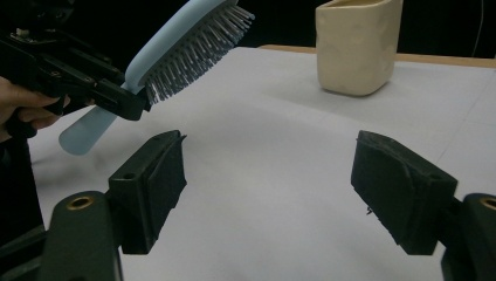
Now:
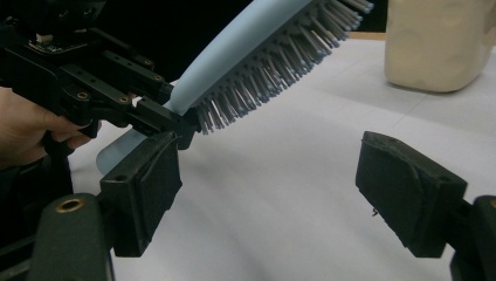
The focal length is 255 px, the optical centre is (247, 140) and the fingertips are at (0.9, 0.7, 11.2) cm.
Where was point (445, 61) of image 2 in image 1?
[357, 71]
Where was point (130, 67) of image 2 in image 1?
[92, 60]
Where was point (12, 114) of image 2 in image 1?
out of view
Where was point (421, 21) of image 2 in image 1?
[338, 39]
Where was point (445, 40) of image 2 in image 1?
[355, 54]
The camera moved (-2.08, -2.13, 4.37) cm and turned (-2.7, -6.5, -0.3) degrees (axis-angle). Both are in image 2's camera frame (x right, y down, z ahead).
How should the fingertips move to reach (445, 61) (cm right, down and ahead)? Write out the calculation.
Same point in image 1: (357, 71)
Lens distortion: small
With the camera's turn undone = (357, 71) rotated by (2.7, 6.5, 0.3) degrees = (396, 54)
Shift in x = 396 - 445 = -49 px
Pixels from centre = 396 - 247 = 149 px
Depth = (focal length * move right - pixels from centre * move ahead) / shift = (255 * (-2.08) - 149 * 4.37) / (-49) = (-530.4 - 651.13) / (-49) = -1181.53 / (-49) = 24.1 cm
Right of the camera ~ 18.9 cm
Down from the camera ~ -7.5 cm
Offset = (right, down, depth) - fingertips = (18.9, -7.5, 24.1) - (0.9, 0.7, 11.2) = (18.0, -8.2, 12.9) cm
Between the fingers? no
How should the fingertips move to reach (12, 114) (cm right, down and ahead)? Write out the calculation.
Same point in image 1: out of view, so can't triangulate
Estimated depth ~ 17.0 cm
Right of the camera = (x - centre x) * depth / focal length = (12 - 247) * 17.0 / 255 = -15.7 cm
Down from the camera = (y - centre y) * depth / focal length = (114 - 140) * 17.0 / 255 = -1.7 cm
Offset = (right, down, depth) - fingertips = (-15.7, -1.7, 17.0) - (0.9, 0.7, 11.2) = (-16.6, -2.4, 5.8) cm
Between the fingers? no
